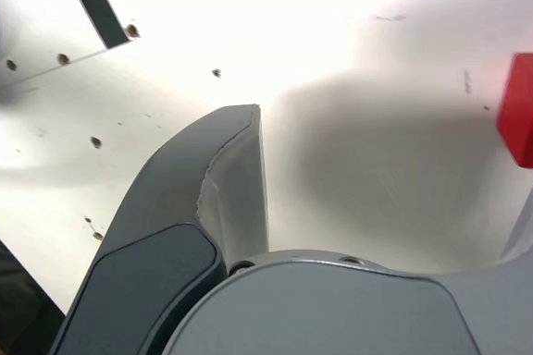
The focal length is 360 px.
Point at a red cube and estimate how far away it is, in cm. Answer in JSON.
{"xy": [531, 109], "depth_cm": 14.9}
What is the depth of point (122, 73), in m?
0.241
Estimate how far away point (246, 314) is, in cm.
5.6
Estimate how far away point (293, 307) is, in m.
0.056
